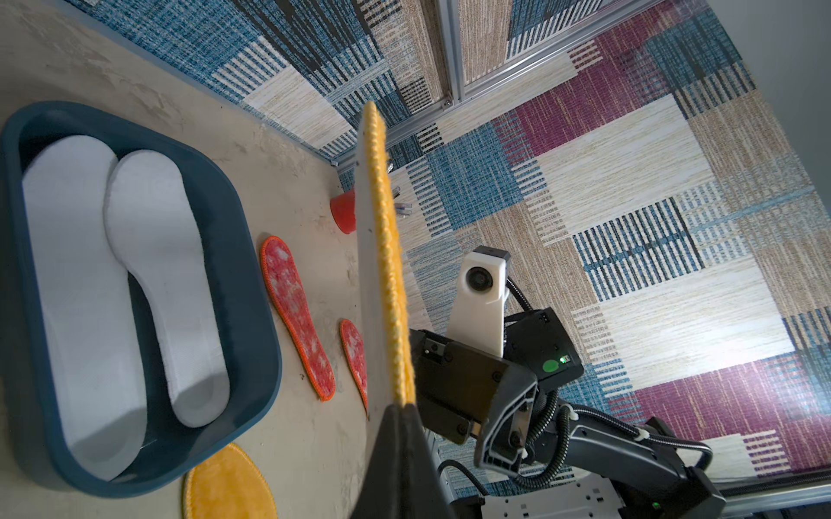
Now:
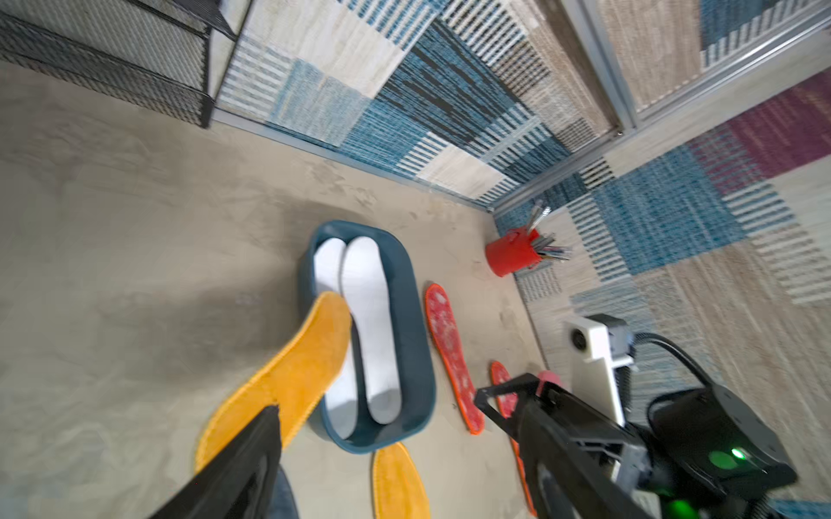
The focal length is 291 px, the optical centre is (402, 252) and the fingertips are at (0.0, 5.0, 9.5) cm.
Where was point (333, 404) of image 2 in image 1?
[88, 428]
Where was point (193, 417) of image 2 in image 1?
out of view
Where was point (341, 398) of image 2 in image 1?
[111, 411]
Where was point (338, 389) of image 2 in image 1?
[102, 399]
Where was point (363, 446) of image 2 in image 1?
[160, 475]
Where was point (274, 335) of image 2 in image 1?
out of view
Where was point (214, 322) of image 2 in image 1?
out of view
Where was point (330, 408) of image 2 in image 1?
[79, 438]
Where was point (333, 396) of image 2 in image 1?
[87, 415]
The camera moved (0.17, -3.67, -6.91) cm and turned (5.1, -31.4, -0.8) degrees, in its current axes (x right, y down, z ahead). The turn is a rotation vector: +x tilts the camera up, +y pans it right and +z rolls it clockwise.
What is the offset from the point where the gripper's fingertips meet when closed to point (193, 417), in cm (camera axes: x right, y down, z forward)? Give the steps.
Match in image 1: out of view, so can't triangulate
Depth ≈ 25.4 cm
Right of the camera ≈ -18.2 cm
Down from the camera ≈ 13.6 cm
Offset = (right, down, depth) - fingertips = (-18.2, 13.6, 25.4) - (0.0, 5.0, 9.5) = (-18.2, 8.6, 15.9) cm
Would the fingertips close on that exact spot? no
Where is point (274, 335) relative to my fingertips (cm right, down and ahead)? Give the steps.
Match in image 1: out of view, so can't triangulate
Depth ≈ 32.1 cm
Right of the camera ≈ -14.1 cm
Down from the camera ≈ 8.6 cm
Offset = (right, down, depth) - fingertips = (-14.1, 8.6, 32.1) - (0.0, 5.0, 9.5) = (-14.1, 3.6, 22.6) cm
Would the fingertips close on that exact spot? no
